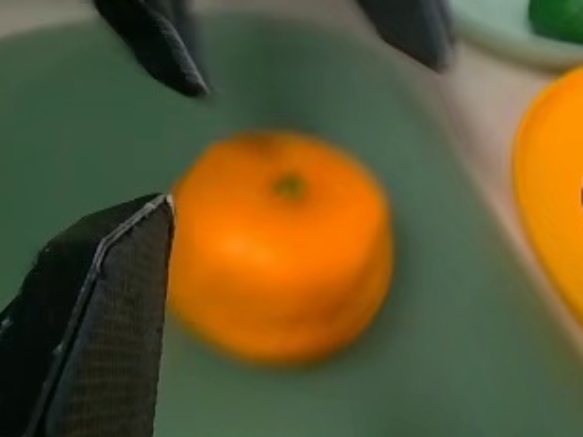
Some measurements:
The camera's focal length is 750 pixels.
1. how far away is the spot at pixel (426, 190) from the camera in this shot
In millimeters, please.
298 millimeters.
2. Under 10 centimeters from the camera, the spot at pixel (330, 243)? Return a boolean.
False
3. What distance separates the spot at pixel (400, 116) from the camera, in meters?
0.32 meters.
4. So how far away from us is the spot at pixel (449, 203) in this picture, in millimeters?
296 millimeters.
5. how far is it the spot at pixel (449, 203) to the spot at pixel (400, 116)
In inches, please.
2 inches.
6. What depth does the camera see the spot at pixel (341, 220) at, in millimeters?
211 millimeters.
